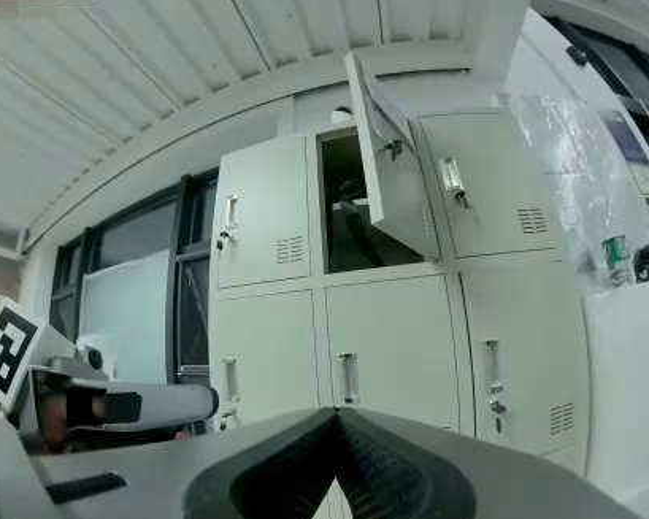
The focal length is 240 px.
The door @ (384,164) lies at a distance from the spot at (456,196) of about 0.235 metres.
In this image, the depth of the door @ (384,164) is roughly 0.364 metres.
The camera sees the spot at (503,351) at a depth of 0.383 metres.
